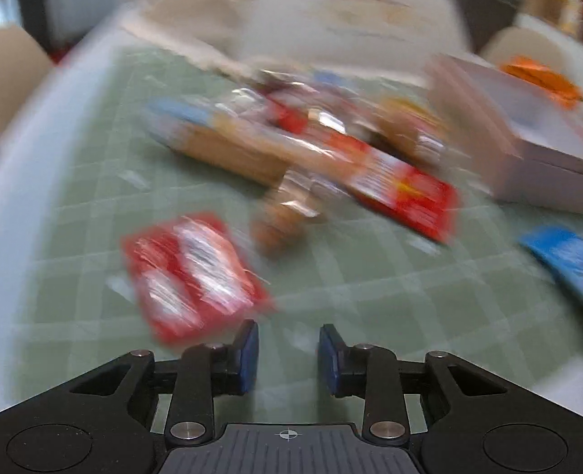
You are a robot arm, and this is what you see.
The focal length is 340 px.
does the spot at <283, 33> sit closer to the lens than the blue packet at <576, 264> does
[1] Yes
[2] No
2
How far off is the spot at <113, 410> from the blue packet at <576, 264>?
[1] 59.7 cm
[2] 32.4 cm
2
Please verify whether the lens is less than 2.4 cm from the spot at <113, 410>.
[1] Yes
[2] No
2
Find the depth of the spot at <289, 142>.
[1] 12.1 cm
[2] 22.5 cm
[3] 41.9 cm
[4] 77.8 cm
2
